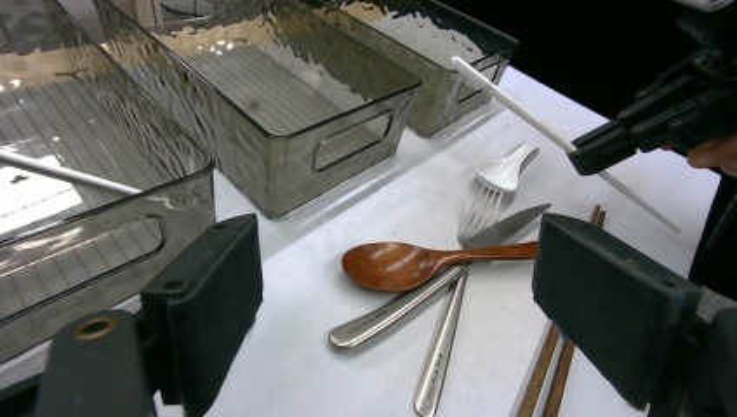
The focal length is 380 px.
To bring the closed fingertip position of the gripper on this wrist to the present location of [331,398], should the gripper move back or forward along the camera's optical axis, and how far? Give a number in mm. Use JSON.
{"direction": "forward", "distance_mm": 91}

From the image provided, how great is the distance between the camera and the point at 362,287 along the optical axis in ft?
0.84

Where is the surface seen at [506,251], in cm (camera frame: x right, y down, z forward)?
(10.3, 3.2, 28.0)

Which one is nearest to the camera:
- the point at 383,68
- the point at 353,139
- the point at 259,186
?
the point at 259,186

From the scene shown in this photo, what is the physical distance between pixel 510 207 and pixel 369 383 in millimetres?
210

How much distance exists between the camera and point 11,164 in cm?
26.1

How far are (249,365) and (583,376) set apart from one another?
211 mm

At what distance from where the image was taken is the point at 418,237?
298mm

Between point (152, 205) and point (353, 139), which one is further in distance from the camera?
point (353, 139)

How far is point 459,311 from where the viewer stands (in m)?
0.26

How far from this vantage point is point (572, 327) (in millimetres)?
85

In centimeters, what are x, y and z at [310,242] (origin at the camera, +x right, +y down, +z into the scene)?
(-4.2, 2.4, 27.3)

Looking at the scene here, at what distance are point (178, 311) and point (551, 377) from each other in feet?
0.81

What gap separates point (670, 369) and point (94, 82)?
38.4 centimetres

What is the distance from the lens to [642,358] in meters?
0.07

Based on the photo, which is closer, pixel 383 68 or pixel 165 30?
pixel 383 68

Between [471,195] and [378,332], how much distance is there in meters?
0.17

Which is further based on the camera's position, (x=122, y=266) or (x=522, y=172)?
(x=522, y=172)

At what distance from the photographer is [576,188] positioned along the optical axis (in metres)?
0.39

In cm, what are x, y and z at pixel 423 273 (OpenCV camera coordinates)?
(3.7, 4.4, 25.5)

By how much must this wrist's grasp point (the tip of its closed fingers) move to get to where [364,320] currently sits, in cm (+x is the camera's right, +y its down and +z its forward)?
(-1.2, 6.2, 12.1)

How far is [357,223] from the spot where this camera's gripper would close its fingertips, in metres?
0.18

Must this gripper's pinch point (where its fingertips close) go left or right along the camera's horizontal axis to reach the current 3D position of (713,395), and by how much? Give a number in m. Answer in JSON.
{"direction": "right", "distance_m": 0.043}

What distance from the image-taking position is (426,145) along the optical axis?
38.7cm

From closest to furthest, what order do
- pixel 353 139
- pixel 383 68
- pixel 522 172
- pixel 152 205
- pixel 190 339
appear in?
pixel 190 339
pixel 152 205
pixel 383 68
pixel 353 139
pixel 522 172

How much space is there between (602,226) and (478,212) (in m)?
0.13

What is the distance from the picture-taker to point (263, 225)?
0.902 feet
